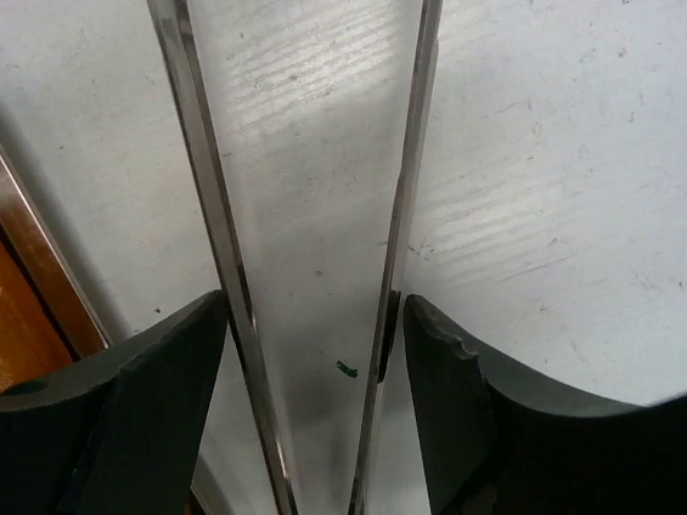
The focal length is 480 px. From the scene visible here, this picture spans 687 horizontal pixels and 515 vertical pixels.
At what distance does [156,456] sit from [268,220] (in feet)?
0.241

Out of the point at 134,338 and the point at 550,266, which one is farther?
the point at 550,266

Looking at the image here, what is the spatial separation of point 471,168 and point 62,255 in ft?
0.422

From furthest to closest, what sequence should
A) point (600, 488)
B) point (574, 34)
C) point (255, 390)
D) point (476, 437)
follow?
point (255, 390) → point (574, 34) → point (476, 437) → point (600, 488)

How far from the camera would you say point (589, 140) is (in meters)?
0.140

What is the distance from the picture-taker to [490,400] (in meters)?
0.075

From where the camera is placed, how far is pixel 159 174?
0.141 m

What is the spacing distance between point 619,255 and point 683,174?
1.17 inches

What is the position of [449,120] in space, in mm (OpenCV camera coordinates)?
(31, -40, 138)

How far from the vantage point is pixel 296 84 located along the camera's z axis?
0.135 m

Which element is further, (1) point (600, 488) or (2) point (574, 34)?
(2) point (574, 34)

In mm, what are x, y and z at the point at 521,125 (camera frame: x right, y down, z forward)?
(52, -38, 139)

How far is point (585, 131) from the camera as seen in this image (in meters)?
0.140

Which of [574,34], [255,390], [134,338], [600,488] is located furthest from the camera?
[255,390]

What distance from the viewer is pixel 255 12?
0.130 metres

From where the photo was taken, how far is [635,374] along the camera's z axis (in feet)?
0.529

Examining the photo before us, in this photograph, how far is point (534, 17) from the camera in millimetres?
131

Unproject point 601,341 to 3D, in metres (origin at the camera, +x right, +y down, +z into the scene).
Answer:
(0.085, 0.028, 0.158)

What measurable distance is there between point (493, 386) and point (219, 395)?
0.108 meters

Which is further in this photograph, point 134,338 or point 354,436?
point 354,436

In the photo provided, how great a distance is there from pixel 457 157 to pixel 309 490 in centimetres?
12.7

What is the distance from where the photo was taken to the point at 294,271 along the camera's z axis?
0.150 m

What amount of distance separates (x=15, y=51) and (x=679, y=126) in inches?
7.59
